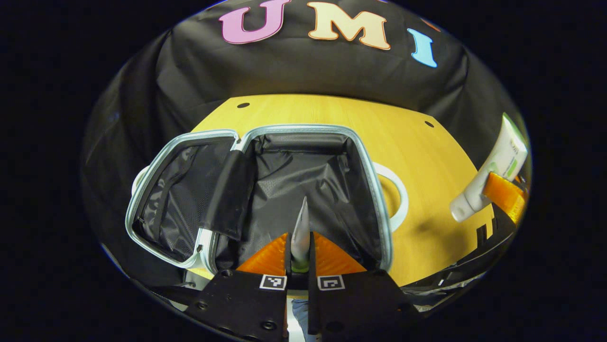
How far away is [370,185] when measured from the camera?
207 mm

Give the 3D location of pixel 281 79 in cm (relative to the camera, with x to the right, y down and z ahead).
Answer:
(-9.4, -45.5, 52.0)

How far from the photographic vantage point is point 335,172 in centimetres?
29.4

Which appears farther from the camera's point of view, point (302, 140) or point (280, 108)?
point (280, 108)

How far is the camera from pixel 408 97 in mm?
506

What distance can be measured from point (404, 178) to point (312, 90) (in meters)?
0.538

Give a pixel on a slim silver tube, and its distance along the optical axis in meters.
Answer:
(300, 228), 0.113 meters

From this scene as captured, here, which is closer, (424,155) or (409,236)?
(409,236)

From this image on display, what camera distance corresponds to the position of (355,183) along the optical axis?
0.252 m

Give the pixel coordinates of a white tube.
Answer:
[495, 169]

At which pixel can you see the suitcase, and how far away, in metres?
[266, 190], 0.268 metres

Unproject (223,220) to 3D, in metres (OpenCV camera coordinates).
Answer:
(-0.106, 0.070, 0.172)

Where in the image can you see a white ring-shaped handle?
[398,194]

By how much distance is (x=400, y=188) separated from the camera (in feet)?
0.736

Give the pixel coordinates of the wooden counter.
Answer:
[427, 156]

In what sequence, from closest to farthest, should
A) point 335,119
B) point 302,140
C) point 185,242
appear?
point 185,242 → point 302,140 → point 335,119

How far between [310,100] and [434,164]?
52.9 centimetres

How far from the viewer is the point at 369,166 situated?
226 mm

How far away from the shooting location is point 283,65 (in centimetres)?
45.7

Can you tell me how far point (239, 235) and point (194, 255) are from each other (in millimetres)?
77

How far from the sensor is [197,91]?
1.638 ft

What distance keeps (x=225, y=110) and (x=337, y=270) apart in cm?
65.9
